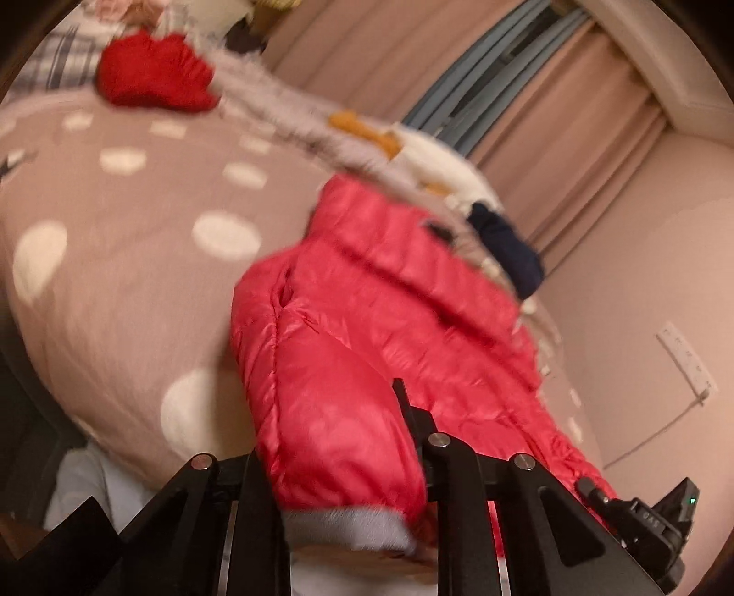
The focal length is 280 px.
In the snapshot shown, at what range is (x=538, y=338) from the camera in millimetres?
711

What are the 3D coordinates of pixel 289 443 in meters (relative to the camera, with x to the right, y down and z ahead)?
(-0.020, 0.034, 0.068)

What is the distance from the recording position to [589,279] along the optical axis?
3.888 feet

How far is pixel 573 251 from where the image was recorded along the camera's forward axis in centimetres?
139.1

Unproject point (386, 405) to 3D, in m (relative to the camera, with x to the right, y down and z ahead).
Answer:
(0.007, 0.029, 0.085)

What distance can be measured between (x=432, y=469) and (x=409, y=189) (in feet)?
2.174

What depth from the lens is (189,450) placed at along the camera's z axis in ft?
0.353

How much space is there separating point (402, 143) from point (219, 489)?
3.022ft

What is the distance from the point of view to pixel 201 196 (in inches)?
9.61

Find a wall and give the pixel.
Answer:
(642, 321)

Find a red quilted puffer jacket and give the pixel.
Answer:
[367,321]

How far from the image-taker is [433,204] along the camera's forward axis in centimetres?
64.9

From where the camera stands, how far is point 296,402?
0.076 meters

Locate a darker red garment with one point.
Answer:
[156,74]

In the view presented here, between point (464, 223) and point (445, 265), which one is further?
point (464, 223)

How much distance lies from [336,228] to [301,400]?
0.766 feet

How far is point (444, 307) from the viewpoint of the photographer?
307mm

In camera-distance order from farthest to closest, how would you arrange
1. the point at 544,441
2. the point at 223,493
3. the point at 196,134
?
1. the point at 196,134
2. the point at 544,441
3. the point at 223,493

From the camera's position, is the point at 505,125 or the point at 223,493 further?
the point at 505,125

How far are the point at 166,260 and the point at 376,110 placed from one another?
4.816ft
